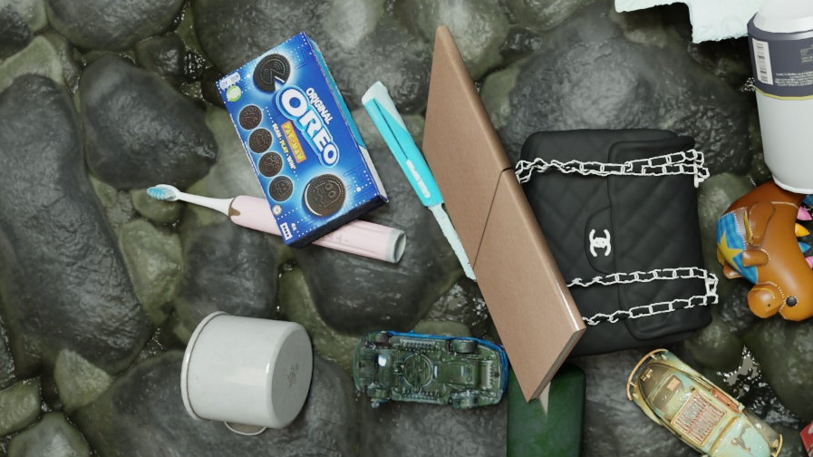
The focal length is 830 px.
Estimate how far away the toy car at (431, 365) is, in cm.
61.8
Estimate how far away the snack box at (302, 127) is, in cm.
63.6
